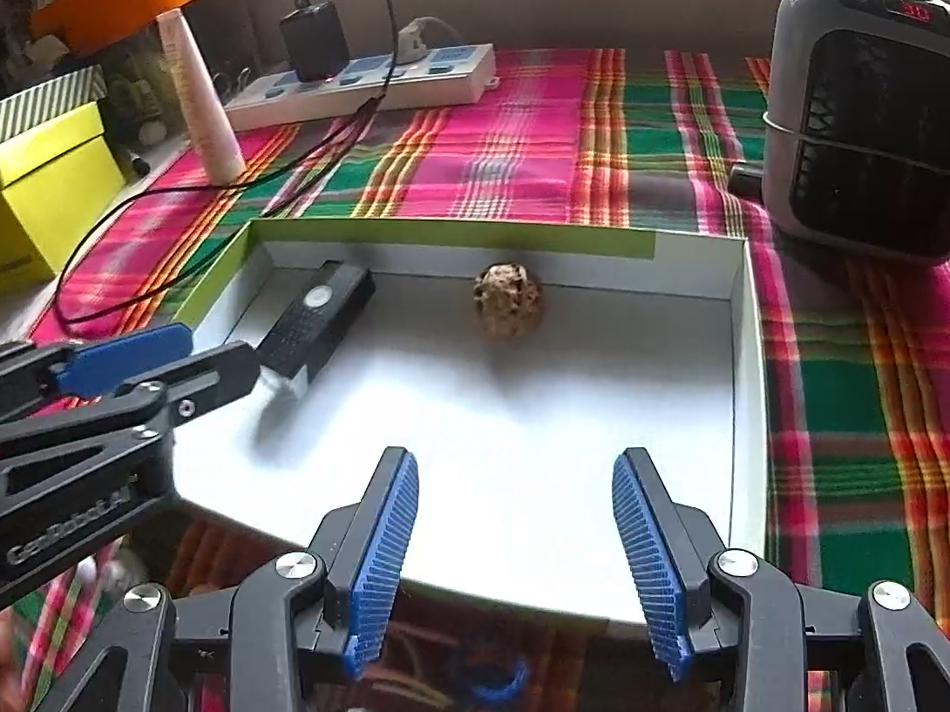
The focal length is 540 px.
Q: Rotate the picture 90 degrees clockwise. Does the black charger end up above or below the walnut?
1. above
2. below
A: 1
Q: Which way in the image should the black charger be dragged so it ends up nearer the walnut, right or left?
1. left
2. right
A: 2
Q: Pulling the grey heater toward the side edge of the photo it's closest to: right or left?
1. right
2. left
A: 1
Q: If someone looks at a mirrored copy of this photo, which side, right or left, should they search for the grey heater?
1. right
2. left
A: 2
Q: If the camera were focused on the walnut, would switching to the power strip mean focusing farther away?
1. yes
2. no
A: 1
